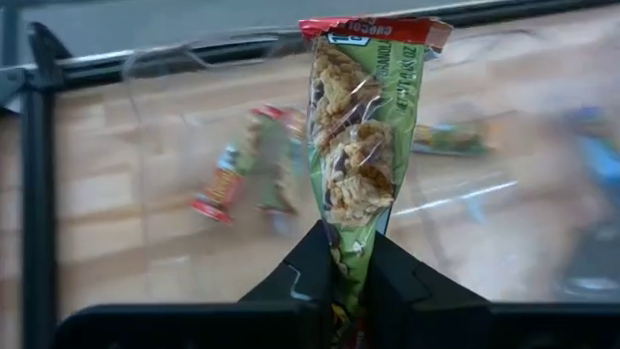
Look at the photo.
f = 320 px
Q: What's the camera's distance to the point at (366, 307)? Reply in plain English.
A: Close to 3.1 in.
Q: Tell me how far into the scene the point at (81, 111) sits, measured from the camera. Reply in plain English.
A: The camera is 13.4 in from the point at (81, 111).
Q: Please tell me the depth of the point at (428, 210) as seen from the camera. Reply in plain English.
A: Its depth is about 13.4 in.
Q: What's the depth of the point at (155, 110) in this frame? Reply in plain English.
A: Somewhere near 13.7 in.
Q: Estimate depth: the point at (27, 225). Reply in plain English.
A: About 11.1 in.
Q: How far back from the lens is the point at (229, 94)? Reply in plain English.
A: Approximately 14.3 in.
